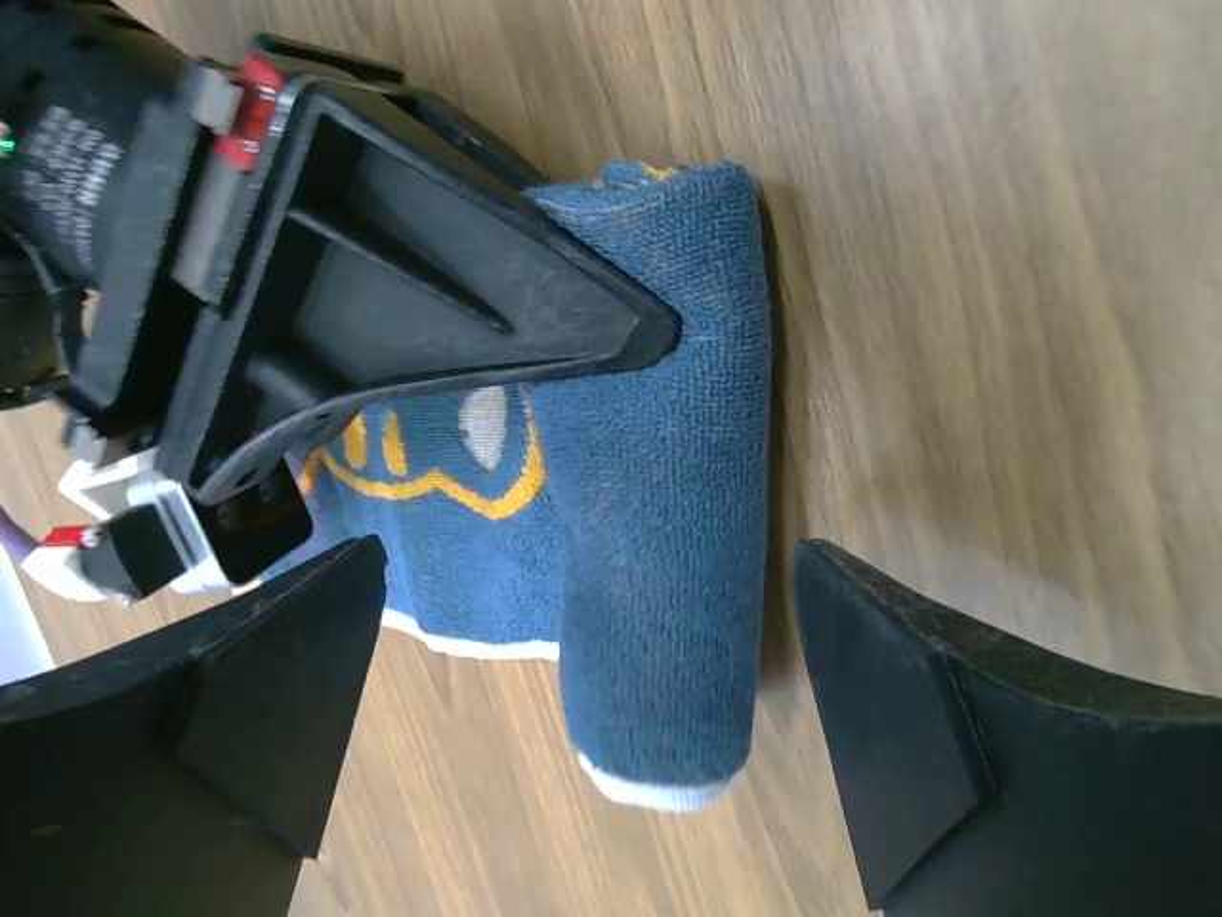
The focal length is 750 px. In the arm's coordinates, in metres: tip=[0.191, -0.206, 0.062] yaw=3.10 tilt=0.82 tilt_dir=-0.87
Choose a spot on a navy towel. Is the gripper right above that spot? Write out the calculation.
Navy towel: at (669, 480)
Spot straight below the gripper: (628, 527)
Offset right in the image ≈ 0.008 m
Offset up in the image ≈ 0.010 m
Image right, in the arm's axes = (cos(yaw), sin(yaw)) = (cos(3.10), sin(3.10)) = (-0.999, 0.042)
Image up, in the arm's axes = (-sin(yaw), cos(yaw)) = (-0.042, -0.999)
Move = offset right × image right + offset up × image up = 0.008 × (-0.999, 0.042) + 0.010 × (-0.042, -0.999) = (-0.008, -0.010) m
Goal = tip + move = (0.191, -0.206) + (-0.008, -0.010) = (0.183, -0.216) m
Length of the move = √((-0.008)² + (-0.010)²) = 0.013 m
Lined up (within 0.02 m)? 0.013 < 0.02, so yes
